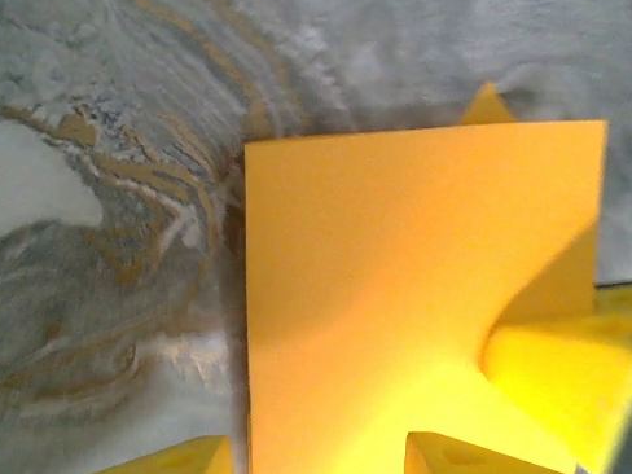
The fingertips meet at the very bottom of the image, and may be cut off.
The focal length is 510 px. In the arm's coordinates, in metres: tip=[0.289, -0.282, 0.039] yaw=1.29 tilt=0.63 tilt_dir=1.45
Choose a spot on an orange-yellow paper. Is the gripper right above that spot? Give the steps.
Orange-yellow paper: pixel (395, 242)
Spot straight below the gripper: (253, 401)
Gap right in the image ≈ 0.035 m
Gap up in the image ≈ 0.031 m
Image right, in the arm's axes = (cos(yaw), sin(yaw)) = (cos(1.29), sin(1.29)) = (0.277, 0.961)
Image up, in the arm's axes = (-sin(yaw), cos(yaw)) = (-0.961, 0.277)
Move = gap right · image right + gap up · image up = 0.035 · (0.277, 0.961) + 0.031 · (-0.961, 0.277) = (-0.020, 0.042) m
New position = tip + move = (0.289, -0.282) + (-0.020, 0.042) = (0.269, -0.240) m
Length of the move = √((-0.020)² + 0.042²) = 0.047 m
Lined up (within 0.02 m)? 0.047 ≥ 0.02, so no
